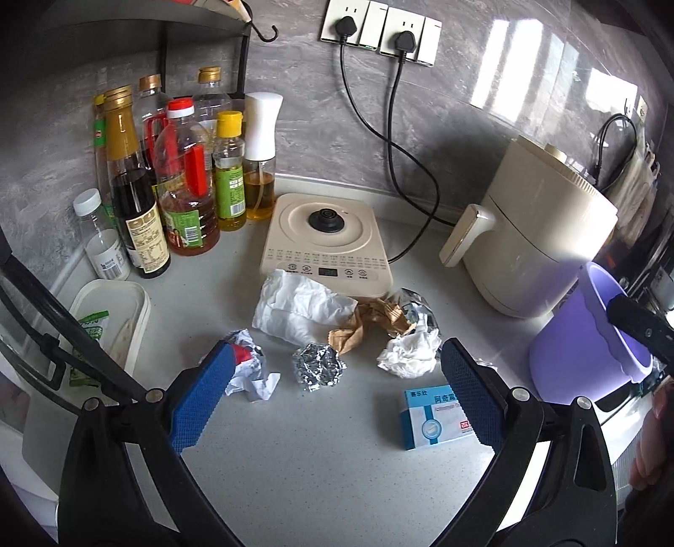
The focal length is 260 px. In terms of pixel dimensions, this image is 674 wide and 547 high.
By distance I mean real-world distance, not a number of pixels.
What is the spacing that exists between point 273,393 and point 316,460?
0.256ft

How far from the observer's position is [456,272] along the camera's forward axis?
412mm

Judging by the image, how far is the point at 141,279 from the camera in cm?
28.1

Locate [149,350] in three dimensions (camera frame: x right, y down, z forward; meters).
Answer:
(-0.205, 0.089, 0.220)

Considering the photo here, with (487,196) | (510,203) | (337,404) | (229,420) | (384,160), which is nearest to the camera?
(229,420)

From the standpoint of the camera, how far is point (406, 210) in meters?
0.47

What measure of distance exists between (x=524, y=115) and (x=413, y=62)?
235 millimetres

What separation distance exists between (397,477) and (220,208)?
40.5cm

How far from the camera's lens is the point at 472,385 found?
0.08 metres

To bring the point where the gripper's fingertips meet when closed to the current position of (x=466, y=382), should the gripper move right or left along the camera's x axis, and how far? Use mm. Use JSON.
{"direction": "right", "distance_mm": 49}

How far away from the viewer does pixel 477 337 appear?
12.50 inches

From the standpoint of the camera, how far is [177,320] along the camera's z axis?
10.11 inches

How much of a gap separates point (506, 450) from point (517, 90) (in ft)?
1.71

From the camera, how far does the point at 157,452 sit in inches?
1.58

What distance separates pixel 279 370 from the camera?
24.6cm

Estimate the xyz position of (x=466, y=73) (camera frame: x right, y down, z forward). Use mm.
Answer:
(213, -320, 290)

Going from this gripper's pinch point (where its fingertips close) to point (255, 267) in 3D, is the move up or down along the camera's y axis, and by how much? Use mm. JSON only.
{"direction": "up", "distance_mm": 38}

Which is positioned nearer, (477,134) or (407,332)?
(407,332)

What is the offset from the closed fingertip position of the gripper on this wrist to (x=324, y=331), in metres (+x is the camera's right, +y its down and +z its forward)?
(-0.013, 0.031, 0.144)

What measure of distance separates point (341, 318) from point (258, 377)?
0.11 m

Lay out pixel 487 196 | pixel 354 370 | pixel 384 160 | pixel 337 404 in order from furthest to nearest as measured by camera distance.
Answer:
pixel 384 160
pixel 487 196
pixel 354 370
pixel 337 404

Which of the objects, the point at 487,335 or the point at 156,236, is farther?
the point at 487,335

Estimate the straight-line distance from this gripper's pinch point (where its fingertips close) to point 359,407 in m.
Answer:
0.14

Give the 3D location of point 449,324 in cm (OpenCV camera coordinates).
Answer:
(15.6, 7.5, 32.8)

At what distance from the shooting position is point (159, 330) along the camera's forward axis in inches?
9.47

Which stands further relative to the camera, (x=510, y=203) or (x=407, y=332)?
(x=510, y=203)

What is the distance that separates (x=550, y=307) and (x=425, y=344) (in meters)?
0.29
